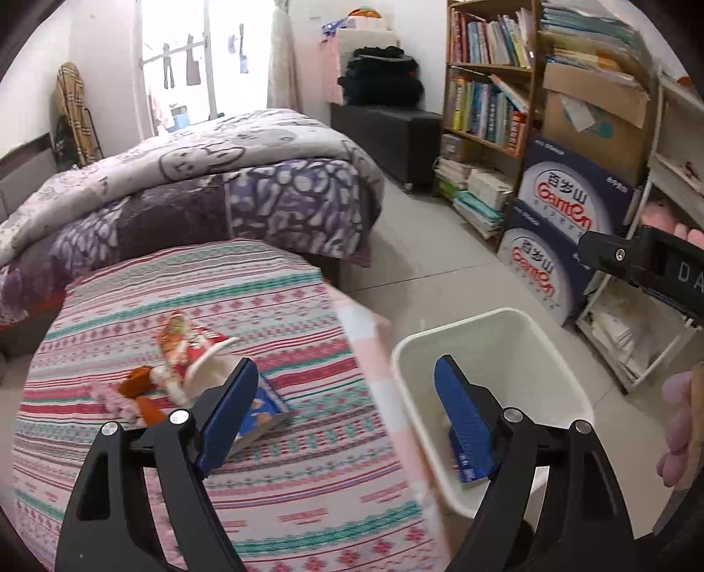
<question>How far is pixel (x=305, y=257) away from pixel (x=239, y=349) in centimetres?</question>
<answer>30.6 cm.</answer>
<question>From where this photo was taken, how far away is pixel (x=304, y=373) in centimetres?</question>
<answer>26.9 cm.</answer>
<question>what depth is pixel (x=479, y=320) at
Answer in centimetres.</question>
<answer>32.2 cm.</answer>
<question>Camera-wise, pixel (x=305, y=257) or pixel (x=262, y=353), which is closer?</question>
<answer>Pixel (x=262, y=353).</answer>
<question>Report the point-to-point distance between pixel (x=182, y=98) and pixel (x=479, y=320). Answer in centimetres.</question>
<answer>280.1 cm.</answer>
